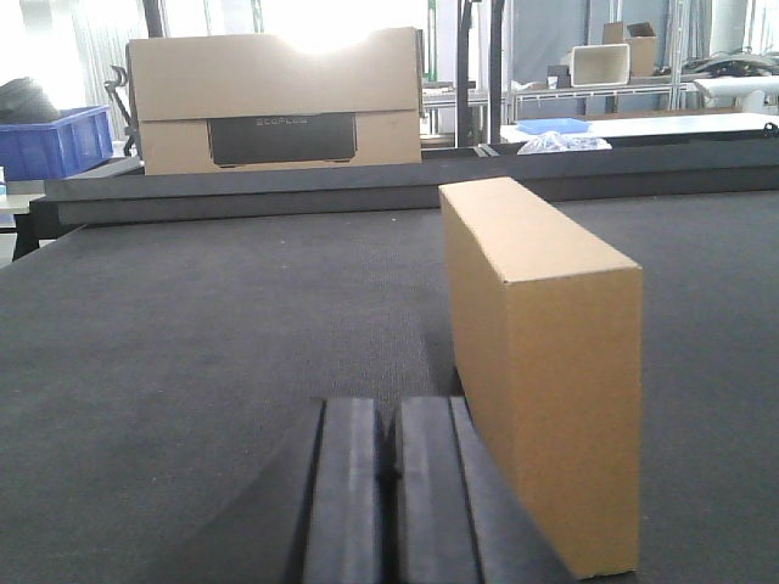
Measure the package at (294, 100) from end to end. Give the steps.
Actual size ≈ 47.1 cm
Endpoints: (135, 107), (419, 95)
Apparent size = √((419 - 135)² + (107 - 95)²) = 284 px
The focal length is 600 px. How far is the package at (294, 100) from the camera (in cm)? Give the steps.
Distance from the camera = focal length · actual size / apparent size = 600 · 47.1 / 284 = 99.5 cm
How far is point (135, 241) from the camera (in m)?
0.93
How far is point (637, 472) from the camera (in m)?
0.27
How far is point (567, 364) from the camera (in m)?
0.25
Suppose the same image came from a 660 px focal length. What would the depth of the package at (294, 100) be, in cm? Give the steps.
Distance from the camera = focal length · actual size / apparent size = 660 · 47.1 / 284 = 109.5 cm
